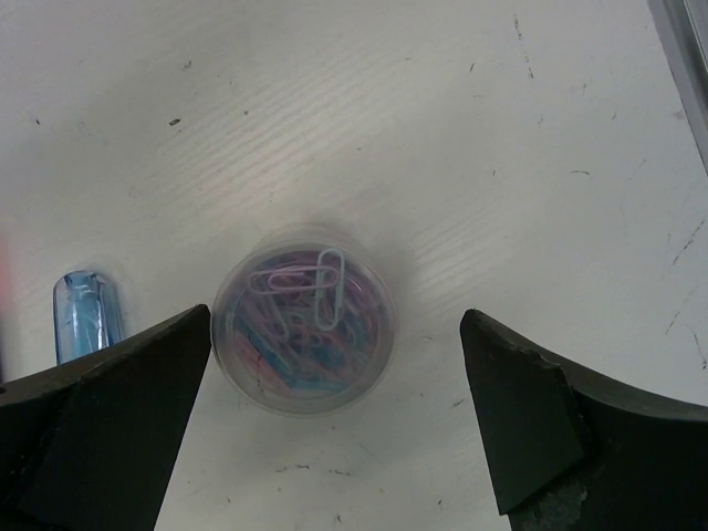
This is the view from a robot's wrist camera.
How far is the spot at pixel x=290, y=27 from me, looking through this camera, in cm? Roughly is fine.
Looking through the camera, the spot at pixel x=290, y=27 is about 17cm away.

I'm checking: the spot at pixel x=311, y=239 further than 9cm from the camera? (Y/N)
Y

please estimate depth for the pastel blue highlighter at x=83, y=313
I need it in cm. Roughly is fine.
Seen from the camera, the pastel blue highlighter at x=83, y=313 lies at a depth of 17cm.

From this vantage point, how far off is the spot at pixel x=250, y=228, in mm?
In camera coordinates, the spot at pixel x=250, y=228 has a depth of 180mm.

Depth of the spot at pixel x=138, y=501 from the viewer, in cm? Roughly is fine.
The camera sees the spot at pixel x=138, y=501 at a depth of 10cm.

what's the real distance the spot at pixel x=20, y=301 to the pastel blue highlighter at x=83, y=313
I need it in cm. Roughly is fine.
The spot at pixel x=20, y=301 and the pastel blue highlighter at x=83, y=313 are 3cm apart.

